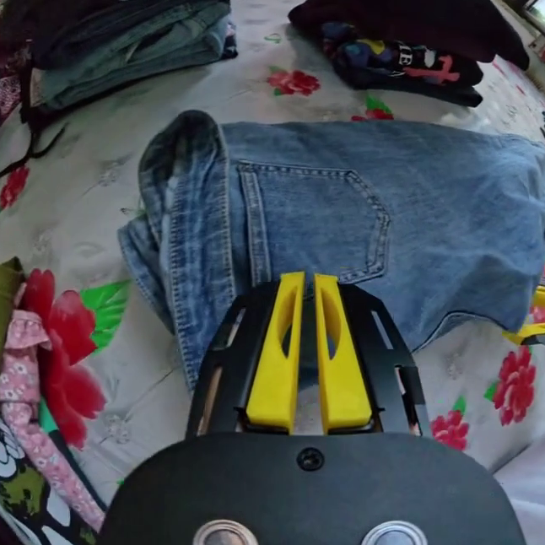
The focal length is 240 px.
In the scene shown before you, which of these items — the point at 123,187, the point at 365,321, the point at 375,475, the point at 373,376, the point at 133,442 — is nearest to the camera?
the point at 375,475

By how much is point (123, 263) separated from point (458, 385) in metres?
0.38

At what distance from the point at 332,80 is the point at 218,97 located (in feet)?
0.59

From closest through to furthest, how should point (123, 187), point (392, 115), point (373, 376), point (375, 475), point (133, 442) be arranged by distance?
point (375, 475) → point (373, 376) → point (133, 442) → point (123, 187) → point (392, 115)

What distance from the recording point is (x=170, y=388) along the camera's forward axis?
0.625ft

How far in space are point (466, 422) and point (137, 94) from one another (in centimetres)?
62.4

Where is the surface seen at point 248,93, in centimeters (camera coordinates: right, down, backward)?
(-4.2, -24.1, -27.1)

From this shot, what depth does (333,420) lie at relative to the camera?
2.28 inches

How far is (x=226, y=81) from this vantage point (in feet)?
0.90

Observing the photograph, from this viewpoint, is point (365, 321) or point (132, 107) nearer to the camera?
point (365, 321)

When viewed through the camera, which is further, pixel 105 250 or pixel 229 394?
pixel 105 250

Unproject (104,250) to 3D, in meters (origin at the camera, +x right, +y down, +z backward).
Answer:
(-0.172, -0.022, -0.212)

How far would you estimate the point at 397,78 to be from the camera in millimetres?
272

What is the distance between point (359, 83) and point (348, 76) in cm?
2.2

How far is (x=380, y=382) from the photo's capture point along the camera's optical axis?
0.07 metres

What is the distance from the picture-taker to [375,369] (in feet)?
0.23

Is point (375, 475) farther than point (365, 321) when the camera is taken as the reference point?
No

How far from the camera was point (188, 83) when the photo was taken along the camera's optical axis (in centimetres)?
27.1

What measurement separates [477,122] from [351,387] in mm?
594

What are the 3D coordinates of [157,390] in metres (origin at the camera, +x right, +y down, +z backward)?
(-0.108, 0.104, -0.189)

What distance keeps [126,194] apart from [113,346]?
153 mm

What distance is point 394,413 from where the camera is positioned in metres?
0.06

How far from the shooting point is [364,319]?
0.290 ft
